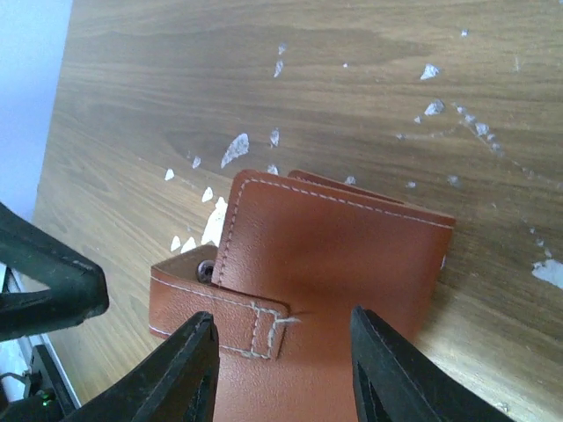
How far away does the spot at 506,310 sit from the point where this was shot? No need to be exact. Spell it out.
Answer: Eleven centimetres.
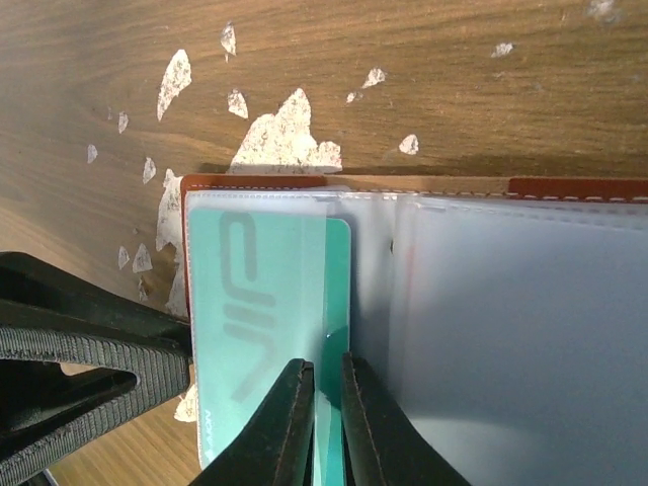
How far away does the spot at 53,403 sit from the point where this was shot? No need to be exact. Spell it out.
Answer: Fourteen centimetres.
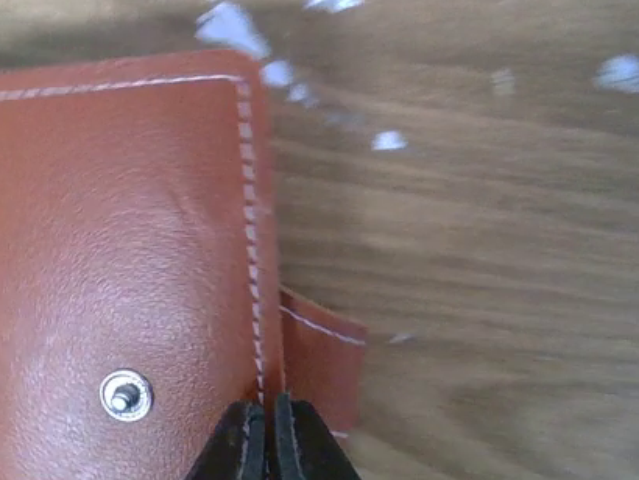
How far away does the spot at 94,19 sit from the point where this was shot? No need to be exact. Spell it out.
Answer: Eleven centimetres.
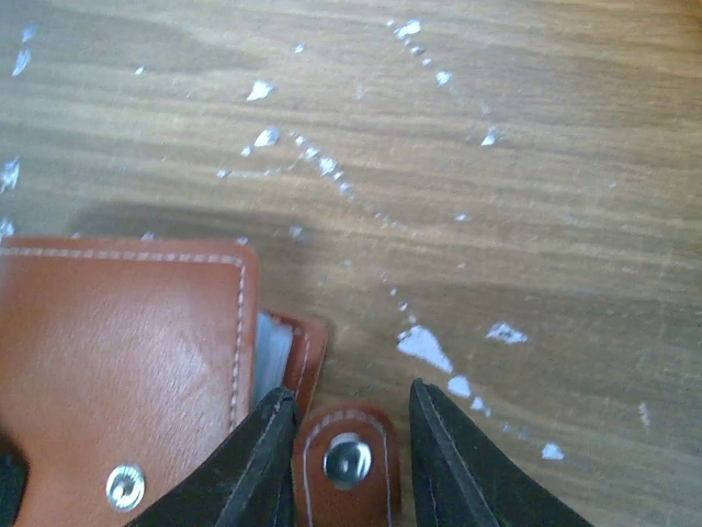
How far away does the spot at 139,133 sit from the point where this was shot? No need to be exact. Spell it out.
Answer: Thirteen centimetres.
